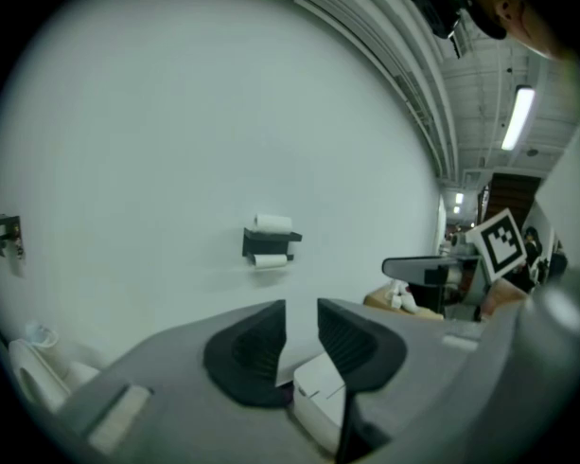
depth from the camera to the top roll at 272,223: 38.5 cm
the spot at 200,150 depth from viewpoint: 33.4 cm
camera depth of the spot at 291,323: 60.2 cm
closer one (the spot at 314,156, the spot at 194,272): the spot at 194,272
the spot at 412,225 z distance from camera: 129.7 cm
